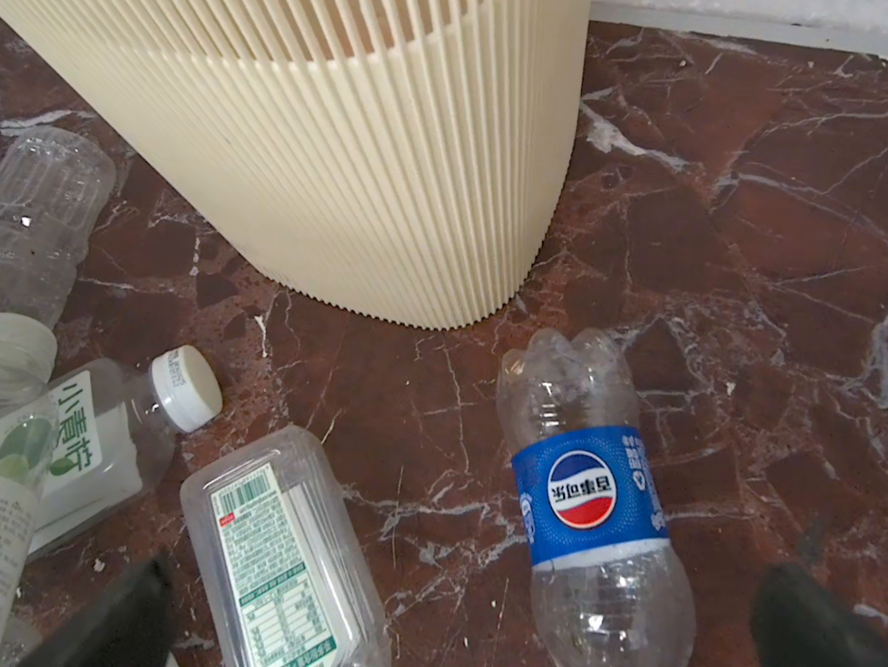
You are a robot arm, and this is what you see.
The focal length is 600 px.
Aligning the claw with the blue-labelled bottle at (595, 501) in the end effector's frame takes 5.6 cm to the right and 9.9 cm down.
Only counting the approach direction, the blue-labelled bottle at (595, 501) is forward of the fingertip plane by 10.3 cm.
